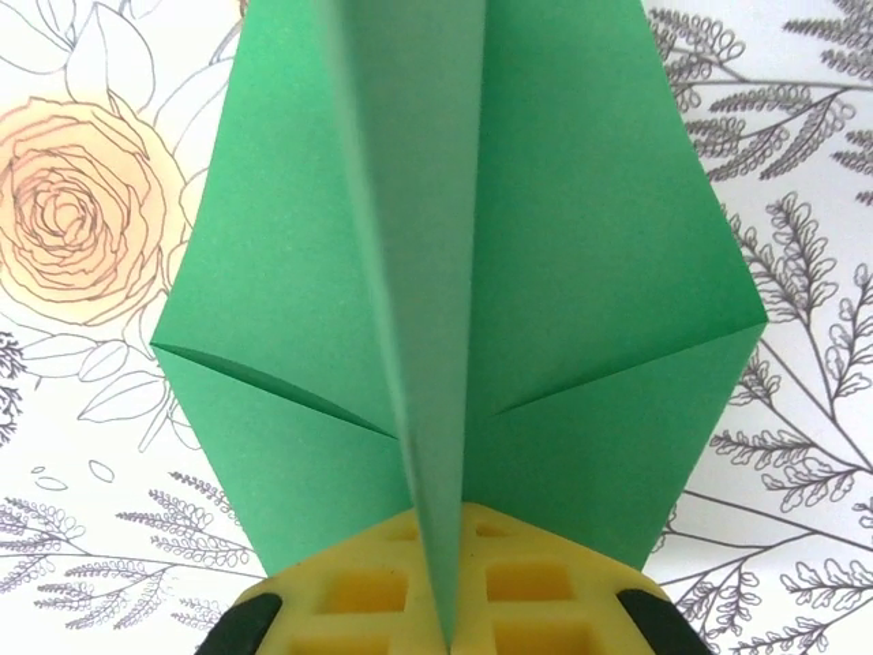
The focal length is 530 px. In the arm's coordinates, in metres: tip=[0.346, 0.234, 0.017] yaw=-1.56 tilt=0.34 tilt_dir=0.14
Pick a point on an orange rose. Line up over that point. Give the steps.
Orange rose: at (92, 217)
Going straight down, the gripper lands at: (447, 519)
Offset right in the image ≈ -0.061 m
Offset up in the image ≈ 0.056 m
Image right, in the arm's axes = (cos(yaw), sin(yaw)) = (cos(-1.56), sin(-1.56)) = (0.011, -1.000)
Image up, in the arm's axes = (-sin(yaw), cos(yaw)) = (1.000, 0.011)
Move = offset right · image right + offset up · image up = -0.061 · (0.011, -1.000) + 0.056 · (1.000, 0.011) = (0.055, 0.062) m
Target = tip + move = (0.346, 0.234) + (0.055, 0.062) = (0.401, 0.296) m
Length of the move = √(0.055² + 0.062²) = 0.083 m
Lined up before the move (within 0.02 m)? 0.083 ≥ 0.02, so no
